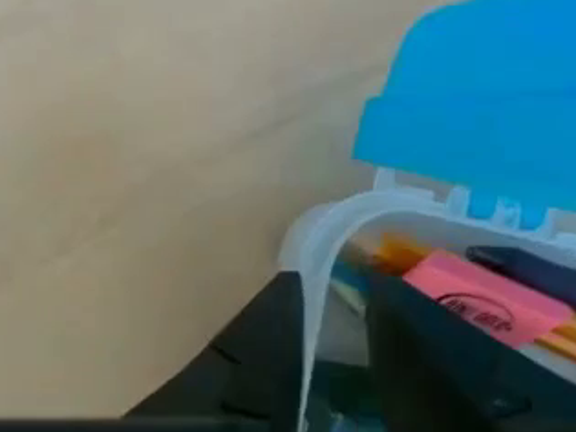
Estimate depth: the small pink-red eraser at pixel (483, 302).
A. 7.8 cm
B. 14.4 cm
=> B
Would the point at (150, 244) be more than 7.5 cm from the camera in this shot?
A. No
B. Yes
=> B
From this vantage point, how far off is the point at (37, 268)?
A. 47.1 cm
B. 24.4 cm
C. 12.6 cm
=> C
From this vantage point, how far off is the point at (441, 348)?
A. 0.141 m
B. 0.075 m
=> B
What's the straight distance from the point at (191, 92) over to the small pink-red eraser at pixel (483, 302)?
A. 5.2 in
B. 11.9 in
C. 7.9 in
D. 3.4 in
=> D
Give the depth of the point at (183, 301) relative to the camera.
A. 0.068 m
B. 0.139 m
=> B
